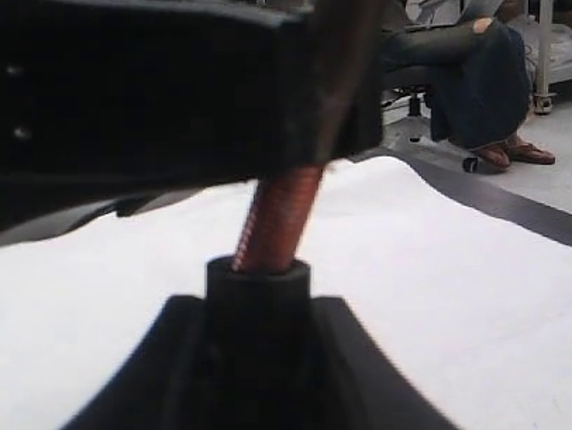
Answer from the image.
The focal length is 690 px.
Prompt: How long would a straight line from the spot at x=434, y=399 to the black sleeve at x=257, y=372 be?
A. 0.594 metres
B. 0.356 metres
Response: B. 0.356 metres

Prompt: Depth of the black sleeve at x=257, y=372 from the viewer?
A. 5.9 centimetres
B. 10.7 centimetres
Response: B. 10.7 centimetres

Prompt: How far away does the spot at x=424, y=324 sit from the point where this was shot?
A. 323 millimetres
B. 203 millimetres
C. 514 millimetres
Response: C. 514 millimetres

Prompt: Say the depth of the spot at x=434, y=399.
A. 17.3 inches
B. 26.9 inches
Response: A. 17.3 inches

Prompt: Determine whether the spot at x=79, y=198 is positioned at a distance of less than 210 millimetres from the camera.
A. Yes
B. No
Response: A. Yes

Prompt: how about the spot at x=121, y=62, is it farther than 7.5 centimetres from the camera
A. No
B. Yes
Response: B. Yes

